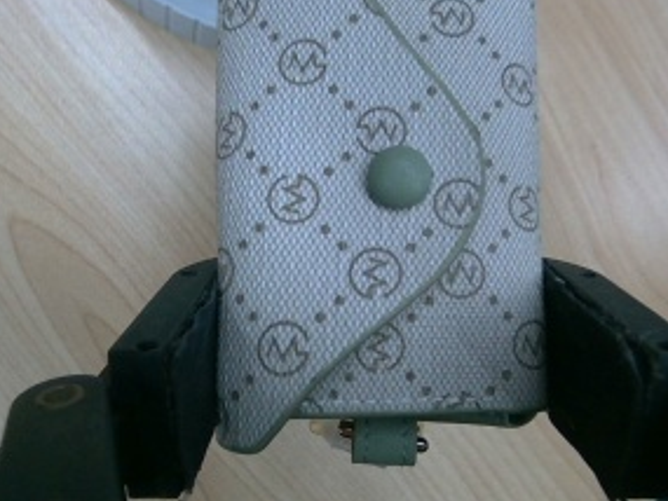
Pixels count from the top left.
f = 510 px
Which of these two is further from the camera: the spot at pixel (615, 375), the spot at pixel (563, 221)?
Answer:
the spot at pixel (563, 221)
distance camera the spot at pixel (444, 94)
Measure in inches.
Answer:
about 3.3 inches
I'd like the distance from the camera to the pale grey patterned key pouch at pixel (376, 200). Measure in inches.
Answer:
about 3.2 inches
